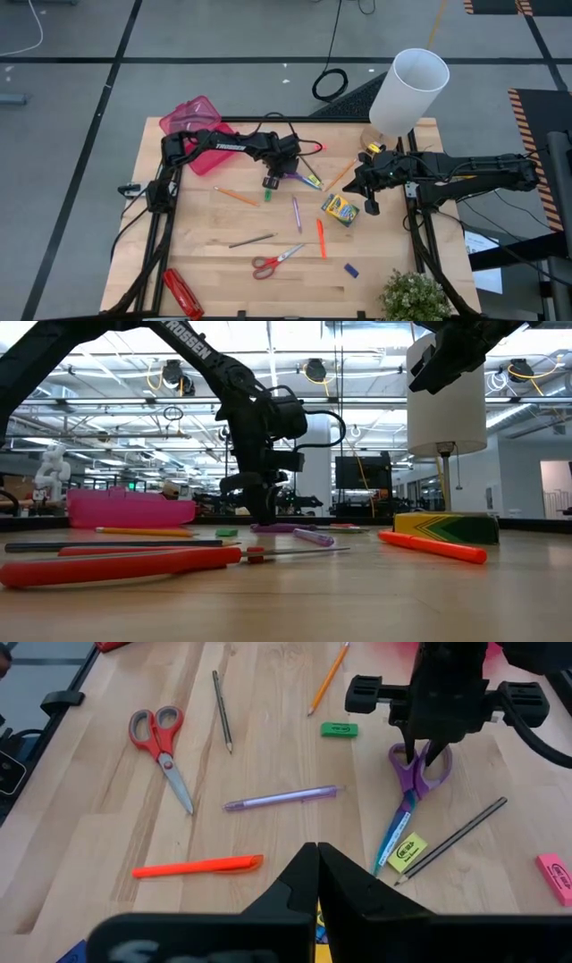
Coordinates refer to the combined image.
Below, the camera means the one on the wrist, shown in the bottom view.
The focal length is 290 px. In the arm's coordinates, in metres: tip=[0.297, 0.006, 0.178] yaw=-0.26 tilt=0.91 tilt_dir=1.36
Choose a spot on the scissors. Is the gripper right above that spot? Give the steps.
Scissors: at (413, 785)
Spot straight below the gripper: (309, 928)
Gap right in the picture: about 0.126 m
Gap up in the picture: about 0.153 m
Picture right, in the arm's axes = (cos(yaw), sin(yaw)) = (cos(-0.26), sin(-0.26)) = (0.966, -0.257)
Picture up, in the arm's axes = (-sin(yaw), cos(yaw)) = (0.257, 0.966)
Move = gap right * picture right + gap up * picture up = 0.126 * (0.966, -0.257) + 0.153 * (0.257, 0.966) = (0.161, 0.115) m
New position = tip + move = (0.297, 0.006) + (0.161, 0.115) = (0.458, 0.121) m
Distance to move = sqrt(0.161^2 + 0.115^2) = 0.198 m
Lined up (within 0.02 m)? 0.198 >= 0.02, so no
